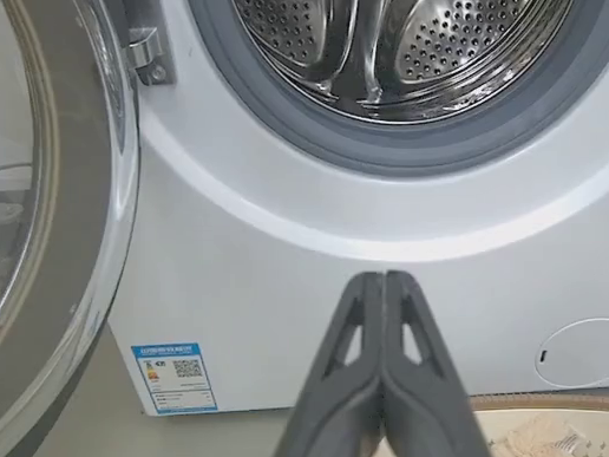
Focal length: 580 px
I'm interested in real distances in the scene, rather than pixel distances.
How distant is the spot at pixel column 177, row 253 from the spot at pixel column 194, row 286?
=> About 4.0 centimetres apart.
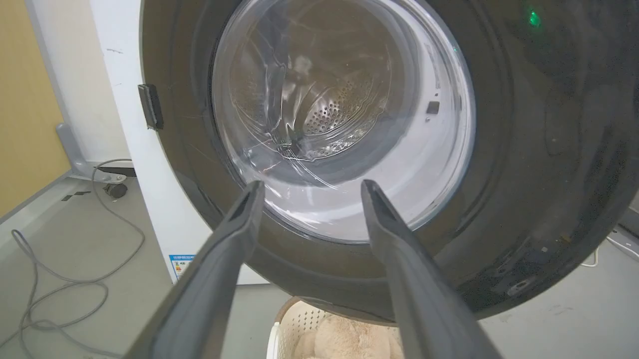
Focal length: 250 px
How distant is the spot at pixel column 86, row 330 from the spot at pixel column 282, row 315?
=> About 45.5 centimetres apart.
